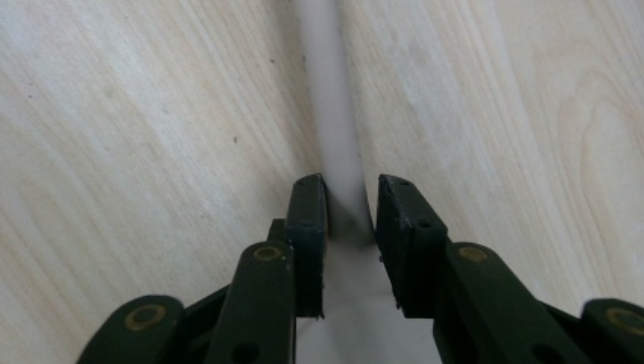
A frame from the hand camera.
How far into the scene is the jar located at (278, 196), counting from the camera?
This image doesn't seem to have a jar in it.
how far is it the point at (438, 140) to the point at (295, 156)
approx. 5.3 cm
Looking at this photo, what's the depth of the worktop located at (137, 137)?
approx. 10.9 cm
